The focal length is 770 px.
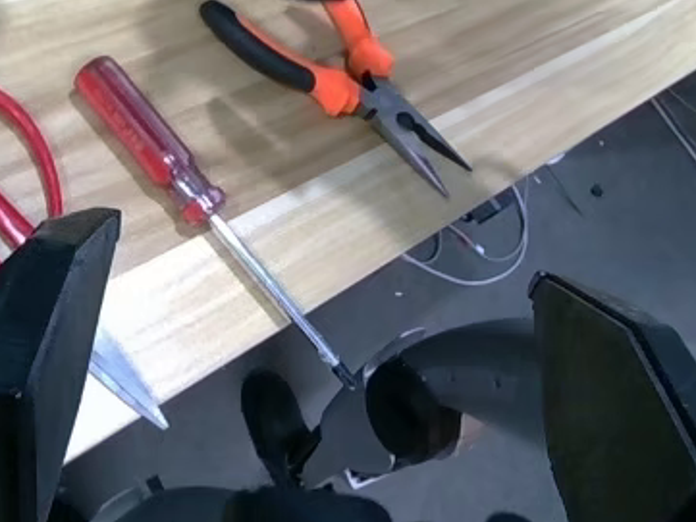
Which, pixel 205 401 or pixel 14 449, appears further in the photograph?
pixel 205 401

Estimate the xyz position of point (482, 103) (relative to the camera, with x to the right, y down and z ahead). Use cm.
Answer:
(7.7, -9.1, 44.7)

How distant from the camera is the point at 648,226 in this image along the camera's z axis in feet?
4.950

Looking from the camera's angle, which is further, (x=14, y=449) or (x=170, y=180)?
(x=170, y=180)

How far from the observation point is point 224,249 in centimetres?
33.4

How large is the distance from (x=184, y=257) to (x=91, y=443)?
0.087m

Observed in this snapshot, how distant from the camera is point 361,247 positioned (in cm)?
36.9

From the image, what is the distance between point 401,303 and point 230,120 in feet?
2.579

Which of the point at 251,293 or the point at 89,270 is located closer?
the point at 89,270

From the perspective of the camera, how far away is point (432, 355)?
2.056 feet

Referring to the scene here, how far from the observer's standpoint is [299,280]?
345 millimetres

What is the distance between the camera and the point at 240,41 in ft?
1.184

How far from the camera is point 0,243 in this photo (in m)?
0.285

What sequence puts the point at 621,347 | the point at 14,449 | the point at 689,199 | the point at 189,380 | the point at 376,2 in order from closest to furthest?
the point at 14,449 → the point at 621,347 → the point at 189,380 → the point at 376,2 → the point at 689,199

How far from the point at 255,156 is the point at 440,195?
0.336ft

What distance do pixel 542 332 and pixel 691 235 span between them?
1560 mm

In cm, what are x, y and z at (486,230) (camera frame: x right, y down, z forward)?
(21.9, -5.0, 125.6)

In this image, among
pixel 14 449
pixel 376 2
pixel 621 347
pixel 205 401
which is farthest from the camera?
pixel 205 401

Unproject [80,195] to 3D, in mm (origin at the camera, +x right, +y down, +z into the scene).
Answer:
(-114, -28, 314)

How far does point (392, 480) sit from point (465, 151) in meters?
0.691

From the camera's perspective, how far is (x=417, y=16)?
0.454 m

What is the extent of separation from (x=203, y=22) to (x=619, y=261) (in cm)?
120.2

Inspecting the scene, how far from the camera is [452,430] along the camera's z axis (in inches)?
24.62
